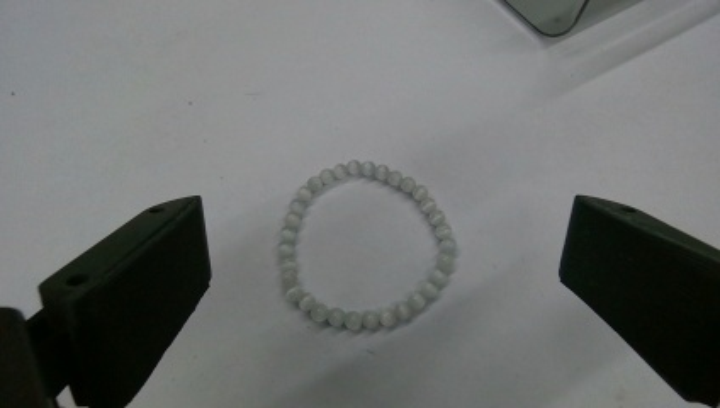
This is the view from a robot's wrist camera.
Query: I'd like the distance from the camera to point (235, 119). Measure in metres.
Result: 0.167
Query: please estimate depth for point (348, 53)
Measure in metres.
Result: 0.178
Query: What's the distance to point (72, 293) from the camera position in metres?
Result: 0.055
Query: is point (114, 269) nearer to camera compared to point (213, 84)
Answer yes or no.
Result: yes
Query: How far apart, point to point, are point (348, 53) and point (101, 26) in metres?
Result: 0.140
